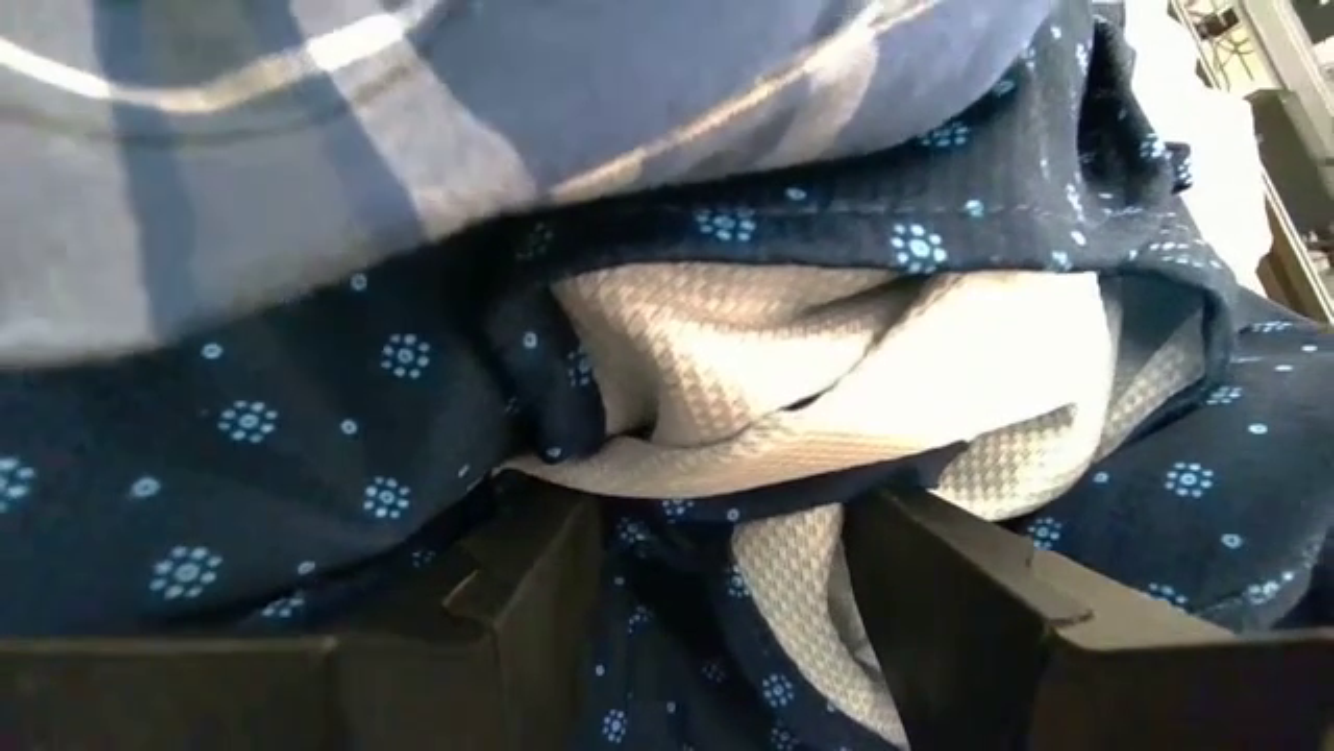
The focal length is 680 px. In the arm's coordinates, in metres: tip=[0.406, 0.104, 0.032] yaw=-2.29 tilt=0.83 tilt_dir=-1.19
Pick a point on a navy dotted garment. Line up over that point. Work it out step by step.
Navy dotted garment: pixel (242, 470)
Spot straight below the gripper: (724, 493)
Gap right in the image ≈ -0.066 m
Gap up in the image ≈ -0.005 m (measured parallel to the ground, though from here the point appears above the landing spot)
Image right, in the arm's axes = (cos(yaw), sin(yaw)) = (cos(-2.29), sin(-2.29)) = (-0.659, -0.752)
Image up, in the arm's axes = (-sin(yaw), cos(yaw)) = (0.752, -0.659)
Move = gap right * image right + gap up * image up = -0.066 * (-0.659, -0.752) + (-0.005) * (0.752, -0.659) = (0.040, 0.053) m
Target = tip + move = (0.406, 0.104) + (0.040, 0.053) = (0.446, 0.157) m
Distance to move = sqrt(0.040^2 + 0.053^2) = 0.066 m
Lined up before the move (within 0.02 m)? 0.066 >= 0.02, so no
